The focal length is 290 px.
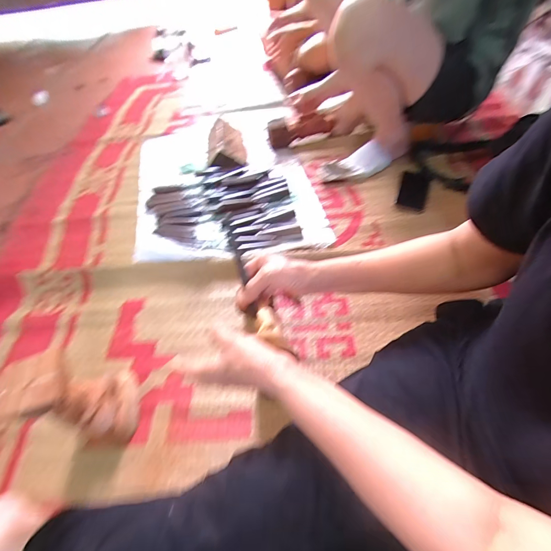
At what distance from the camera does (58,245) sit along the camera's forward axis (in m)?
0.743

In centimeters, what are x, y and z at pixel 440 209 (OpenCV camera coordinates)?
(40.5, -16.2, 71.4)

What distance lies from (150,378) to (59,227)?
1.752 ft

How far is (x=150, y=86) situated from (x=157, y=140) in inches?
16.26

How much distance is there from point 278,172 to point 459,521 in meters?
0.807

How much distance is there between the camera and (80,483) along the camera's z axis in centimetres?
45.3

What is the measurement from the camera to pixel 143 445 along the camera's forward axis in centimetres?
48.2

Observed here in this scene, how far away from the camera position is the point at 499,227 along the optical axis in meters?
0.272

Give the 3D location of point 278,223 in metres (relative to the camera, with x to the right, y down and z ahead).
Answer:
(0.007, -0.131, 0.733)

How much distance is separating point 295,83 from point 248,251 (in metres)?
0.794

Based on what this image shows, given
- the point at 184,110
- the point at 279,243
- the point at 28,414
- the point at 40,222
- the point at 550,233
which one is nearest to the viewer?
the point at 550,233

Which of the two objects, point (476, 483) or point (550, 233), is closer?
point (550, 233)

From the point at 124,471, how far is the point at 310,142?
93.2 cm

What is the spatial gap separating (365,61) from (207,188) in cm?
48.8

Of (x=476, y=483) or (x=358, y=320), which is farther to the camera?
(x=358, y=320)

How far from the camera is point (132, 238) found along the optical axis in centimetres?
77.2

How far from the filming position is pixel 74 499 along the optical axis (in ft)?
1.441

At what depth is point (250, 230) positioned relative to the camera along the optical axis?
0.725m

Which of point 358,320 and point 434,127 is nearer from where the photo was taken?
point 358,320

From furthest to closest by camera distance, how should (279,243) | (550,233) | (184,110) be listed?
(184,110) → (279,243) → (550,233)

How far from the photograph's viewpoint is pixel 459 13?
565 mm

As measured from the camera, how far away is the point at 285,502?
264 mm

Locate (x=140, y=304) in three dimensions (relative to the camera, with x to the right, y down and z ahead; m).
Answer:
(-0.294, 0.062, 0.637)
